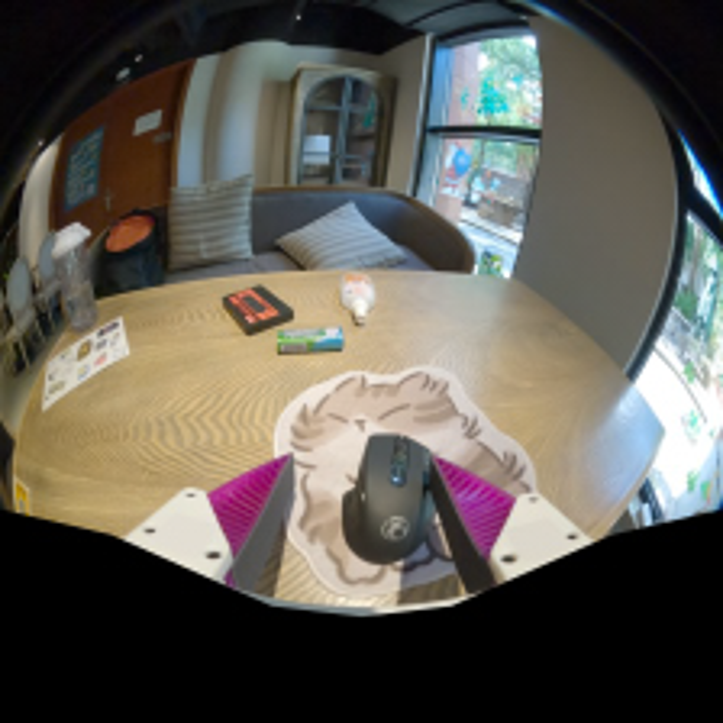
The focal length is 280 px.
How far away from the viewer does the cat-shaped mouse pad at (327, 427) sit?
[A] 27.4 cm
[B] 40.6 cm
A
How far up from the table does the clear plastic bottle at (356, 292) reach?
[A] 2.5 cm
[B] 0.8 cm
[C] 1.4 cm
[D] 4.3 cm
A
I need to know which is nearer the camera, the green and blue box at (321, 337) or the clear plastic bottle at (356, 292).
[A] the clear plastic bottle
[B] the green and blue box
B
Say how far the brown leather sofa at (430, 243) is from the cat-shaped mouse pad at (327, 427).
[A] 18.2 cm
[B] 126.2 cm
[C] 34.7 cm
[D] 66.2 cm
B
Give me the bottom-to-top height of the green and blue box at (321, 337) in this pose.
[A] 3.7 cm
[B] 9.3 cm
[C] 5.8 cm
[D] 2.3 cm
D
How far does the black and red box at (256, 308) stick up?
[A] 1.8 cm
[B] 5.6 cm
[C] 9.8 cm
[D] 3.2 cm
A
